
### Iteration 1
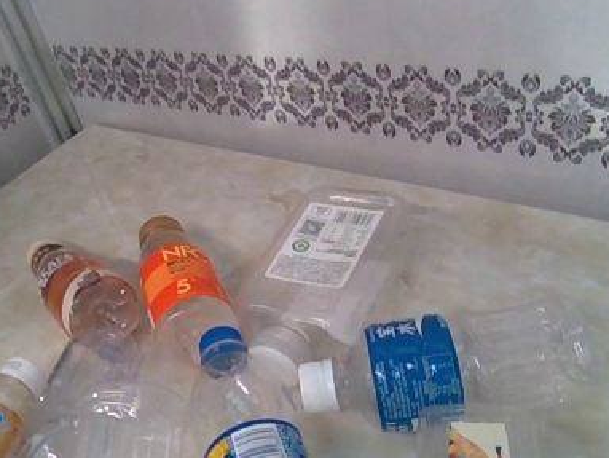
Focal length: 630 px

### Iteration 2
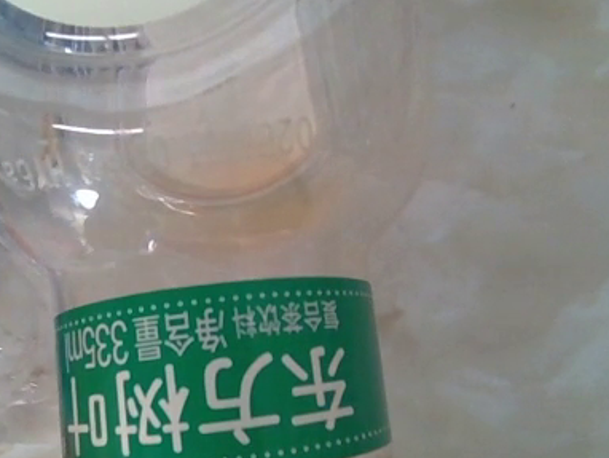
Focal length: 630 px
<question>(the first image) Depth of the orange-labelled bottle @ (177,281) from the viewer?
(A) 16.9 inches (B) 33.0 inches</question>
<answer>A</answer>
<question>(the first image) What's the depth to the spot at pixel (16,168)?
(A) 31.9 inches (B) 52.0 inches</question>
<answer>A</answer>
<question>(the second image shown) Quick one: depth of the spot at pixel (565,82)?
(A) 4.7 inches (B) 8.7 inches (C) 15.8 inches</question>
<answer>B</answer>
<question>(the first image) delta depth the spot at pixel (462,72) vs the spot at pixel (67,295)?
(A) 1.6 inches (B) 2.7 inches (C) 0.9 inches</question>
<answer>B</answer>
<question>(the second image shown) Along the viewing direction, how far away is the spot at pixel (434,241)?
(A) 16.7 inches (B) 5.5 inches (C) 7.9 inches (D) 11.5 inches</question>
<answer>C</answer>
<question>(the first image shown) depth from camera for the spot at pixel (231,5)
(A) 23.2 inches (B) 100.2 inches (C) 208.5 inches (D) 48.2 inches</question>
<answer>A</answer>
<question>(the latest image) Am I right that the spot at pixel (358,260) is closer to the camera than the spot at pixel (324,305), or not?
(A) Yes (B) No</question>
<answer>B</answer>
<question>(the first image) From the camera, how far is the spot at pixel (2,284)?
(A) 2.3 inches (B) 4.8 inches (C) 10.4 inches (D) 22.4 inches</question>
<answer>D</answer>
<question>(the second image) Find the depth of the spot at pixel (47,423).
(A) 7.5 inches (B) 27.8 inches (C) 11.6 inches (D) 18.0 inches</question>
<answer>A</answer>
